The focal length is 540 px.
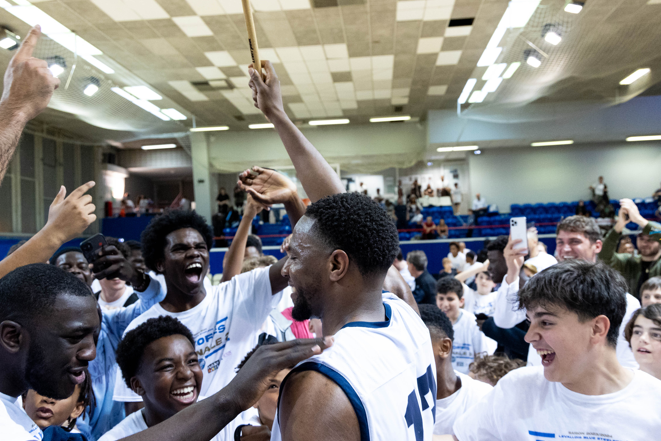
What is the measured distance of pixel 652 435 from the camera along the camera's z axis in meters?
1.70

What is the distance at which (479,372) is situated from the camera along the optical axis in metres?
2.88

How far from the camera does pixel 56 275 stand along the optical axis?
150cm

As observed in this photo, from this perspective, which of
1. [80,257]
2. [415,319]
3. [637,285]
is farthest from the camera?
[637,285]

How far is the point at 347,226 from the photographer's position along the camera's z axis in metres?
1.35

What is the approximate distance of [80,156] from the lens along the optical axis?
17.7 m

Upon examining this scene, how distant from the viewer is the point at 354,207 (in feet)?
4.52

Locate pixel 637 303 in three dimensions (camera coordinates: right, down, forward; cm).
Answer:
(186, 50, 330)

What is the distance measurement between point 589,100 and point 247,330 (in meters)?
15.6

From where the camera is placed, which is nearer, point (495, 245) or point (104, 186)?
point (495, 245)

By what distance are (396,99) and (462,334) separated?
11.1 m

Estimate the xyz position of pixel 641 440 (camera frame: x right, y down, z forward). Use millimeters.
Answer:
(972, 686, 1701)

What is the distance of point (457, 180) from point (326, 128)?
4.99m

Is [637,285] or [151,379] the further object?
[637,285]

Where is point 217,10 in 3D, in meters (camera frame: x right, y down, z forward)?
(-1.87, -3.45, 8.98)

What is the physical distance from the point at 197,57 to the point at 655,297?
31.7ft

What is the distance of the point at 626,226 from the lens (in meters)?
13.5

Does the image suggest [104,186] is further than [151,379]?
Yes

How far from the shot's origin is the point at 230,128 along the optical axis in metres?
17.1

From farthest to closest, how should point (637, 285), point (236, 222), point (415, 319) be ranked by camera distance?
point (236, 222) > point (637, 285) > point (415, 319)

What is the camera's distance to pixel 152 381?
213cm

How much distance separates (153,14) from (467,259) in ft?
23.4

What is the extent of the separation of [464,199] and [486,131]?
118 inches
